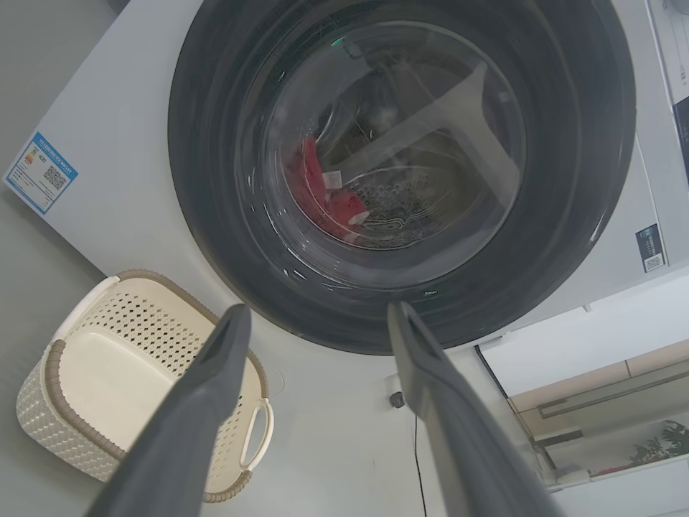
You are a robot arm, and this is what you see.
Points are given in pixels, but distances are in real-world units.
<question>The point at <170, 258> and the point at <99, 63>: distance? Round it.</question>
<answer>My estimate is 22cm.</answer>
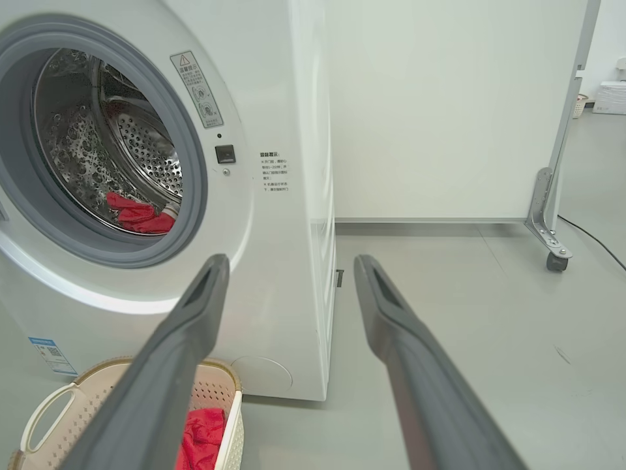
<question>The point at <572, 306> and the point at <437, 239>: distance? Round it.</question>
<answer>My estimate is 39cm.</answer>
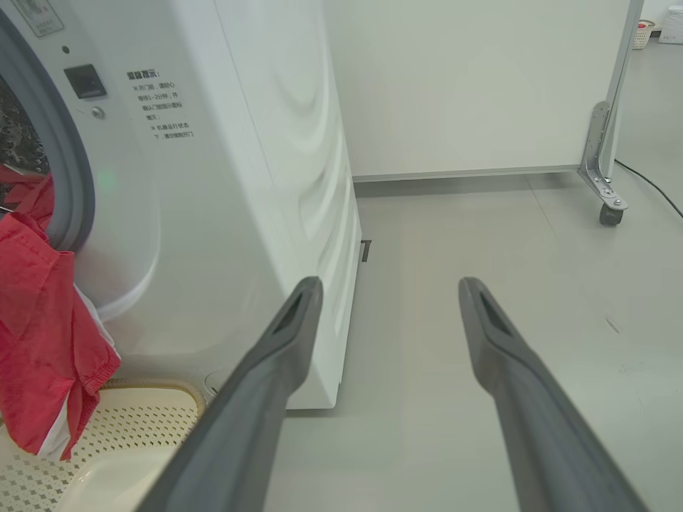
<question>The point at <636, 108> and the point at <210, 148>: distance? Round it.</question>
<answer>My estimate is 170cm.</answer>
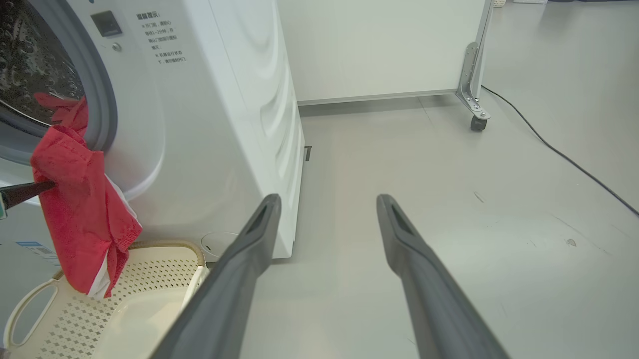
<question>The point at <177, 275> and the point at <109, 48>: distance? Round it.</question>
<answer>My estimate is 41cm.</answer>
